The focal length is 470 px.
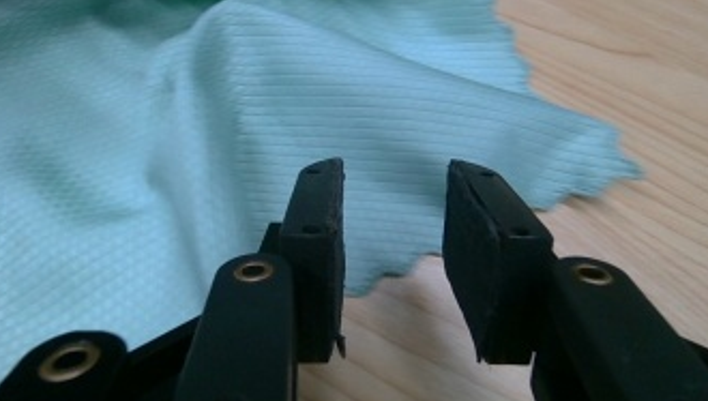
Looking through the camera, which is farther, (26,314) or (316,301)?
(26,314)

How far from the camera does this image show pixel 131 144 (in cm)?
14.7

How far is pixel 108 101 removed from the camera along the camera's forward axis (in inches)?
6.07

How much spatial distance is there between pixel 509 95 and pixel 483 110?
0.012m

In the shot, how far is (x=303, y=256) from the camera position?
75 mm

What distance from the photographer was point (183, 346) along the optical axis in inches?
2.68

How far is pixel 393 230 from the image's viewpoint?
13.5 cm

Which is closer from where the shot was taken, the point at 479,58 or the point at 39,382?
the point at 39,382

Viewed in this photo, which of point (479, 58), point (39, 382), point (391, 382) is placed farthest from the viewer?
point (479, 58)

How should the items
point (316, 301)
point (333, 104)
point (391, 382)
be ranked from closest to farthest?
point (316, 301), point (391, 382), point (333, 104)

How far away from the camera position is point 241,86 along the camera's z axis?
14.6 centimetres

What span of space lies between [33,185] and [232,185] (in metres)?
0.063

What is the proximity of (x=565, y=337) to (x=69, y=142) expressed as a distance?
15.0cm

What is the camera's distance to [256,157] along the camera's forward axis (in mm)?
143

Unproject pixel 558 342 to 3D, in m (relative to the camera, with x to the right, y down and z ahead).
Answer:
(0.029, 0.020, 0.066)

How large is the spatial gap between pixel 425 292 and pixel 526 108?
0.211 feet

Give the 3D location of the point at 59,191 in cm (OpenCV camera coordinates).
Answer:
(-8.9, -0.3, 14.0)

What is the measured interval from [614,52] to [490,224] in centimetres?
13.0

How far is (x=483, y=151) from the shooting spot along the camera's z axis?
13.9 cm

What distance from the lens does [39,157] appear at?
0.477 ft

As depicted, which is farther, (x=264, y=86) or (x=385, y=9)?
(x=385, y=9)

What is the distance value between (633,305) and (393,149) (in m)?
0.086

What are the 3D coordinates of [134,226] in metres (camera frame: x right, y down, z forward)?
(-0.063, 0.007, 0.135)
